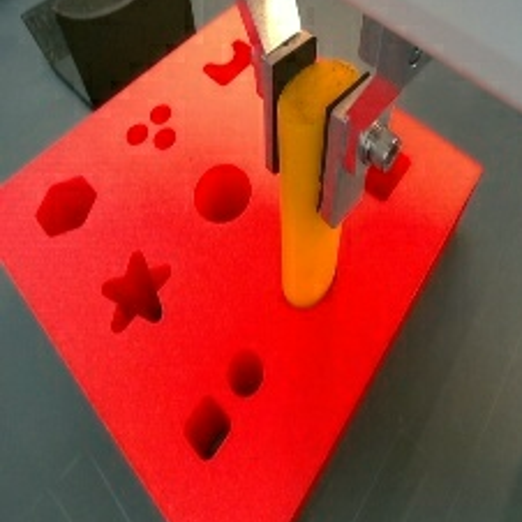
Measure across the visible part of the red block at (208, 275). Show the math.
Real size ≈ 23.3 cm
Opposite edges: (25, 167), (373, 373)
Size in the image = sqrt((373 - 25)^2 + (373 - 167)^2) = 404 px
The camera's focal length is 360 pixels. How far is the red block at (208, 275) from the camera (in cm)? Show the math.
Distance = focal length * real size / size in the image = 360 * 23.3 / 404 = 20.8 cm
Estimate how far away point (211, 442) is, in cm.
18.5
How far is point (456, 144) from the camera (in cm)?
30.9
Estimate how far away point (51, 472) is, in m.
0.200
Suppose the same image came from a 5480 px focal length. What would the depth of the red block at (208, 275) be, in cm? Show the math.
Distance = focal length * real size / size in the image = 5480 * 23.3 / 404 = 316.0 cm
